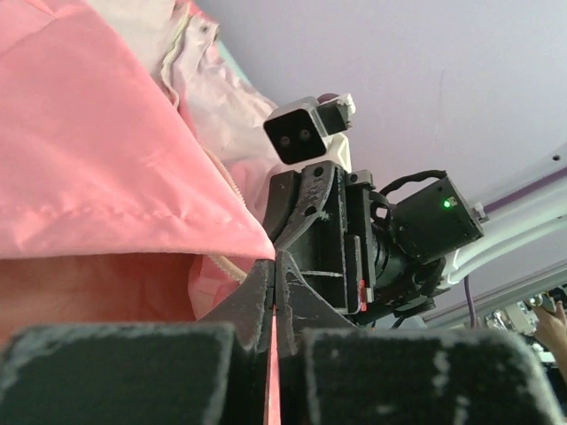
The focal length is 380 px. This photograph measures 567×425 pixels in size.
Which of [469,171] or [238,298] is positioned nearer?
[238,298]

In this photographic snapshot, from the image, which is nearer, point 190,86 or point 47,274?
point 47,274

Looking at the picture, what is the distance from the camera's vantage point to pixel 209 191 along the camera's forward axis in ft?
0.543

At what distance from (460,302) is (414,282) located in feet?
1.957

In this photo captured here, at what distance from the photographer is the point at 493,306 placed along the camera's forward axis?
2.645 ft

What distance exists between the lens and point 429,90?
72.9 cm

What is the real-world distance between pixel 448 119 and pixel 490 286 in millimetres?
360

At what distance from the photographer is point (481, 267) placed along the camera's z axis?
0.791 meters

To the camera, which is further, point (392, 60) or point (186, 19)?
point (392, 60)

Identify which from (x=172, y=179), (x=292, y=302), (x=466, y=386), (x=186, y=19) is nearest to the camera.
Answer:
(x=466, y=386)

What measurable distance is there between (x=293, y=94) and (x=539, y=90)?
0.455 metres

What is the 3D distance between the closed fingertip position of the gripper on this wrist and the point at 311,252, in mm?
91

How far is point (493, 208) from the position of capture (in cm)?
34.5

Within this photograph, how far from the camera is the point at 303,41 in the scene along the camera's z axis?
2.506 ft

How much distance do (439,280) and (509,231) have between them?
7.7 cm

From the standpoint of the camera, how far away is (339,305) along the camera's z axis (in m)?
0.233

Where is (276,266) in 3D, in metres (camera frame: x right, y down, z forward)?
(-0.002, 0.018, 0.127)

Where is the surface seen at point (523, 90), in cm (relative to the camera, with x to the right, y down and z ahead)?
(43.4, -22.0, 68.7)

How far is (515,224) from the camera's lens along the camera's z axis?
34.2 cm

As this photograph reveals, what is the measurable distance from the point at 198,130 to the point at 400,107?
0.440 meters

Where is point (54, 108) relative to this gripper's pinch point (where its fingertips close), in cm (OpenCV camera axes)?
(-12.3, -7.6, 5.9)

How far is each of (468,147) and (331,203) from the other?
1.973 feet

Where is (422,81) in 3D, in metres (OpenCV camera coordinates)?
(0.265, -0.250, 0.727)

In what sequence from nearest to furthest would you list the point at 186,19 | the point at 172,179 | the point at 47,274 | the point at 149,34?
the point at 172,179
the point at 47,274
the point at 149,34
the point at 186,19

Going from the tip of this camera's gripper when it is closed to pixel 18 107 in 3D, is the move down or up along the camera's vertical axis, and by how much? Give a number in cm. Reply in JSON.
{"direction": "up", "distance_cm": 7.5}

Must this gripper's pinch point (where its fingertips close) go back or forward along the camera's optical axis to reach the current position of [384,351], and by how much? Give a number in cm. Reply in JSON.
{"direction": "back", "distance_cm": 11.6}

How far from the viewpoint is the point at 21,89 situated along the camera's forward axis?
211mm
